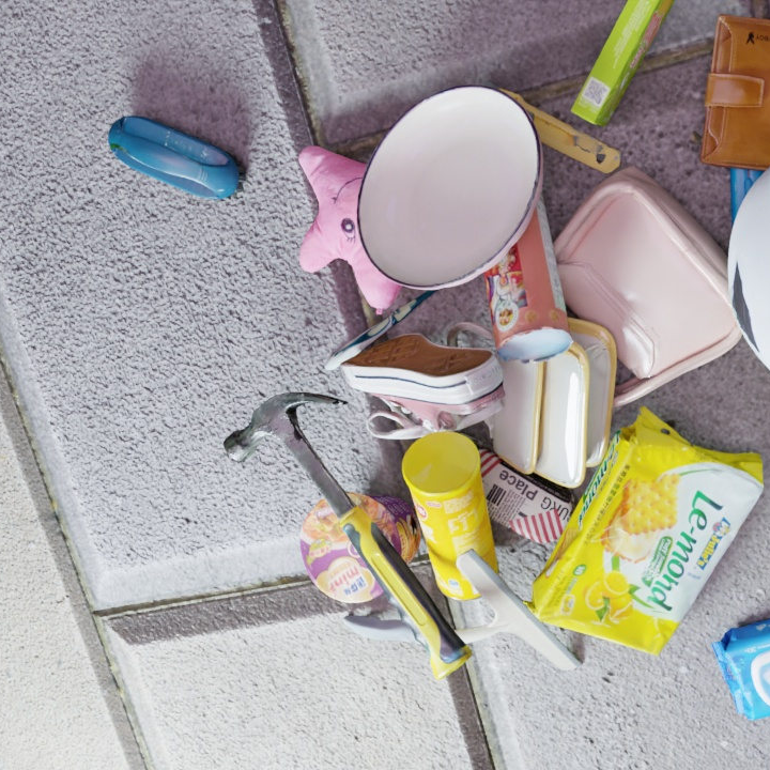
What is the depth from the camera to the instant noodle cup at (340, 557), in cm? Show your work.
Opposite edges: (300, 548), (419, 548)
True size across the line of sight ≈ 12.5 cm
Size in the image = 419 − 300 = 119 px
Focal length ≈ 980 px
Depth = focal length × true size / size in the image = 980 × 12.5 / 119 = 102.9 cm
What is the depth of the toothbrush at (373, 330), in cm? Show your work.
Opposite edges: (323, 369), (435, 290)
True size across the line of sight ≈ 14.2 cm
Size in the image = √((435 − 323)² + (369 − 290)²) = 137 px
Depth = focal length × true size / size in the image = 980 × 14.2 / 137 = 101.6 cm
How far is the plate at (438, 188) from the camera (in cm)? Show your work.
Opposite edges: (453, 88), (453, 287)
True size across the line of sight ≈ 17.8 cm
Size in the image = 287 − 88 = 199 px
Depth = focal length × true size / size in the image = 980 × 17.8 / 199 = 87.7 cm
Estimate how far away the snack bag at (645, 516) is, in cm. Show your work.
Opposite edges: (698, 445), (593, 636)
True size across the line of sight ≈ 21.7 cm
Size in the image = √((698 − 593)² + (636 − 445)²) = 218 px
Depth = focal length × true size / size in the image = 980 × 21.7 / 218 = 97.6 cm
